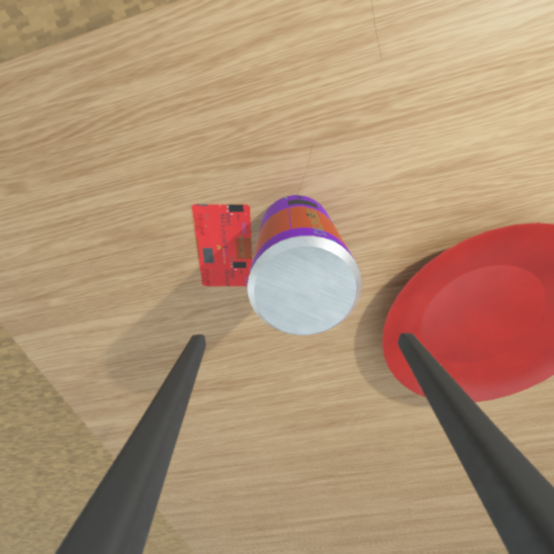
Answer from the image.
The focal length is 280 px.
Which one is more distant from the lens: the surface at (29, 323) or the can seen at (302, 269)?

The surface at (29, 323).

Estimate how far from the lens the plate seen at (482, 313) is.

304 mm.

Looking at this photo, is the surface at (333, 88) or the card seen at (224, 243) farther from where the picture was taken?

The card seen at (224, 243).

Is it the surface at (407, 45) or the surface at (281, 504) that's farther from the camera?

The surface at (281, 504).

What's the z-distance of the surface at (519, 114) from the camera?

224 mm.

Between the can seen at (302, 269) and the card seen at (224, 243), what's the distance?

142 mm.

